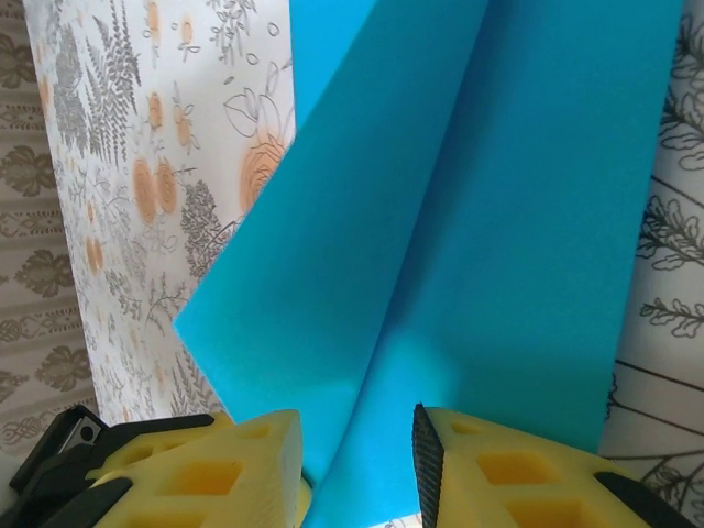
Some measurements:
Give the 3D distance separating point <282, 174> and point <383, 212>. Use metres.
I get 0.021 m.
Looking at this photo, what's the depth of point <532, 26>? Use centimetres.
Around 6.9 cm.
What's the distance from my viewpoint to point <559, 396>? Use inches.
Around 3.0 in.
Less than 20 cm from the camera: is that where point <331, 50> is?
yes
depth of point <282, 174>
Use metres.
Roughly 0.078 m.
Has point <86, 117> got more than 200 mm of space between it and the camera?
yes
